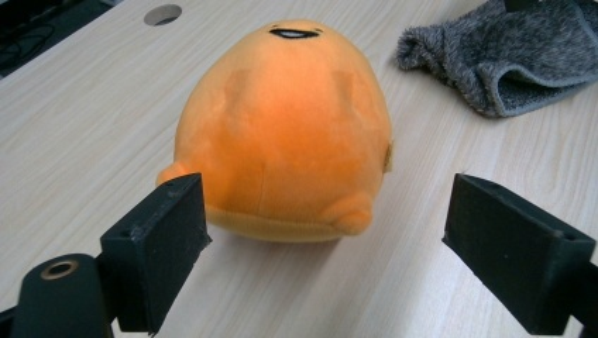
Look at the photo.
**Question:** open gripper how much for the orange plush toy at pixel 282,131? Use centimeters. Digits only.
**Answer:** 11.2

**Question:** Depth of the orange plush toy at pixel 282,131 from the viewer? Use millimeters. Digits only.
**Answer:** 138

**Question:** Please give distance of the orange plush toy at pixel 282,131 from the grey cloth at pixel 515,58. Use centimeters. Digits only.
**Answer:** 22.4

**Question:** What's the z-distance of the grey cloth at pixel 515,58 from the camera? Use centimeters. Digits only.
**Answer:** 24.6

